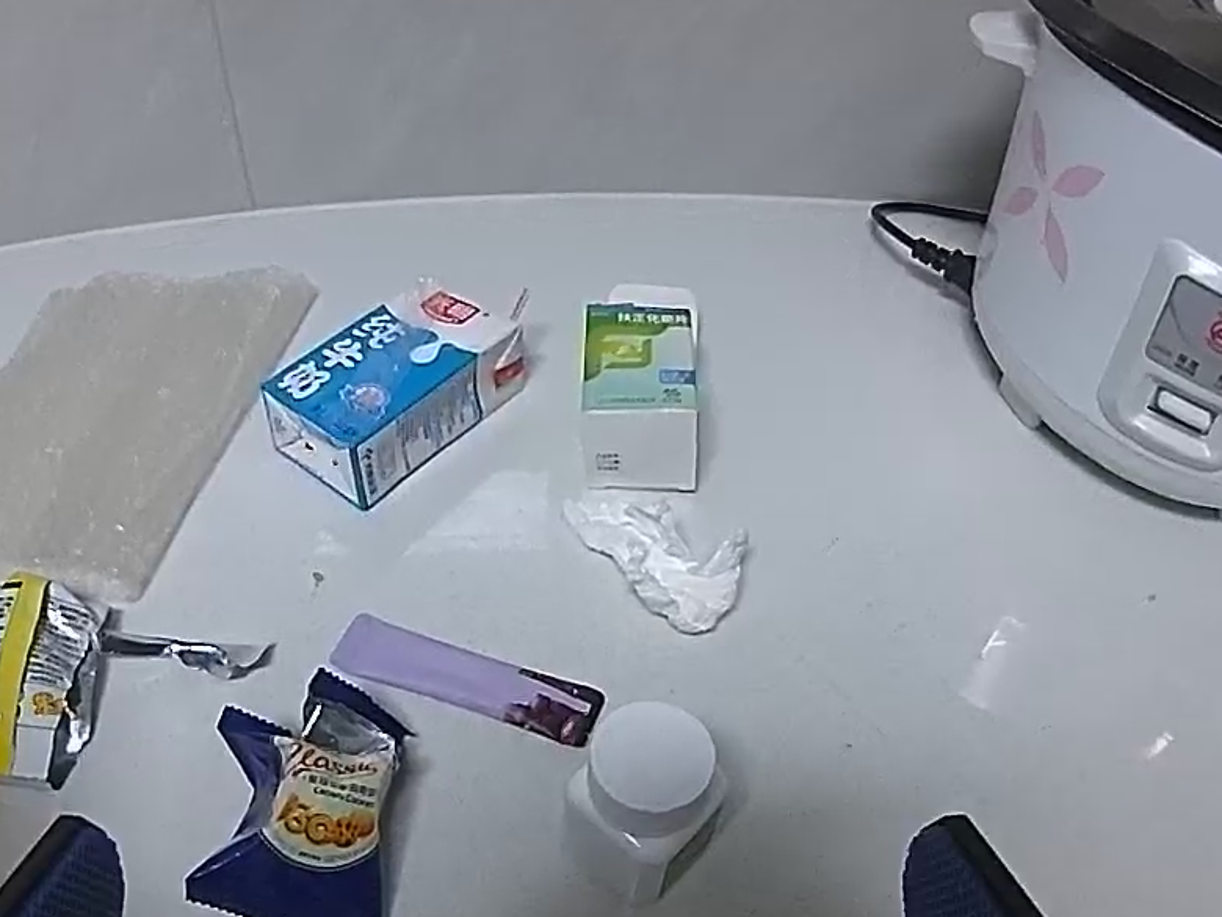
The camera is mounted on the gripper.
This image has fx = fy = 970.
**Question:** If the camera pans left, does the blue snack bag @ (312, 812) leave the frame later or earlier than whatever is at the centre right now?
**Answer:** Later

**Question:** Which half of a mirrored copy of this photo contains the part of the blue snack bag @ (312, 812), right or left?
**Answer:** Right

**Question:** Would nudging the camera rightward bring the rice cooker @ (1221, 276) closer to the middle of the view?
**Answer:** Yes

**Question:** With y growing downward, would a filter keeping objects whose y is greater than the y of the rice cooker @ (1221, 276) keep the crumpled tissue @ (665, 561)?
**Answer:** Yes

